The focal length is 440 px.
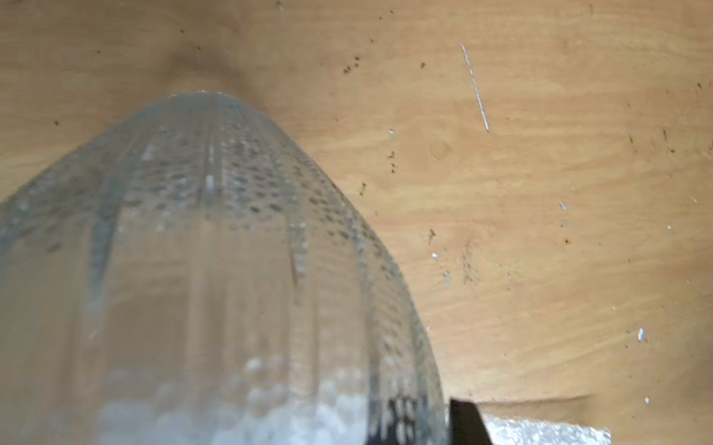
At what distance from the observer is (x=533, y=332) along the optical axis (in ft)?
0.955

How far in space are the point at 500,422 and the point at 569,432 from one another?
0.056 metres

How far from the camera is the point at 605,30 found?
0.925ft

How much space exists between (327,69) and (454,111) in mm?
80

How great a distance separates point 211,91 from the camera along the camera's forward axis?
0.756ft

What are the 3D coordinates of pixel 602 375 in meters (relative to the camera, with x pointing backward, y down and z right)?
(-0.309, 0.100, 0.175)

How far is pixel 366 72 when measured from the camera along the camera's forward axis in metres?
0.247

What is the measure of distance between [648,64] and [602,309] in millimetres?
170

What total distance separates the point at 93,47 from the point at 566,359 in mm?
323

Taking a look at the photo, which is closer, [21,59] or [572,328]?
[21,59]

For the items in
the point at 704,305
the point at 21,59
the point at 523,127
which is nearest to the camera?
the point at 21,59

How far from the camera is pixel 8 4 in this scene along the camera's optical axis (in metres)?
0.208

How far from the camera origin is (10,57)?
211mm

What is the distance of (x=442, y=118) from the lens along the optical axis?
0.260 metres

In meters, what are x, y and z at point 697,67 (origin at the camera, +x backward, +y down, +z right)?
(-0.305, -0.112, 0.264)

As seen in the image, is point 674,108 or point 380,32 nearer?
point 380,32

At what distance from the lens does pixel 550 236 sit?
287 mm
